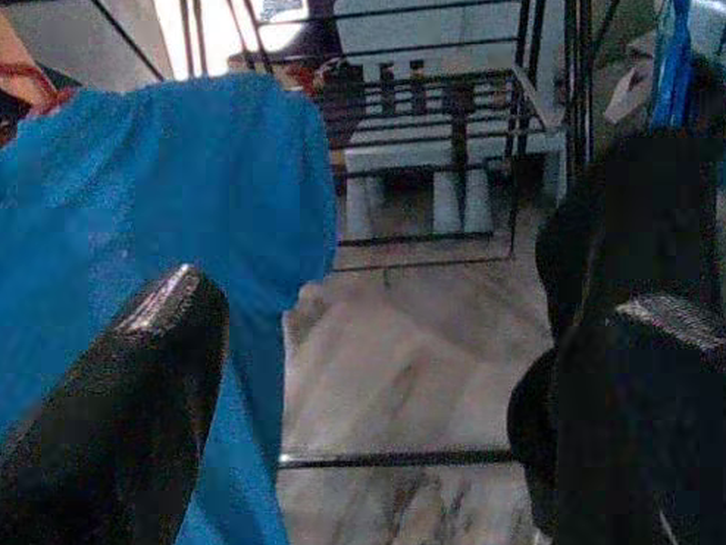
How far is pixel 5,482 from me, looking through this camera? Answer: About 60 mm.
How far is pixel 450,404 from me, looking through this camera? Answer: About 1101 mm.
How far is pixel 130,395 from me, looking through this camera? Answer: About 67 mm.
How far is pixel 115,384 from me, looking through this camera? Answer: About 68 mm.
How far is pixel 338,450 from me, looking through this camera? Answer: About 1056 mm.
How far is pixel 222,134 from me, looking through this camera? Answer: About 461 mm.
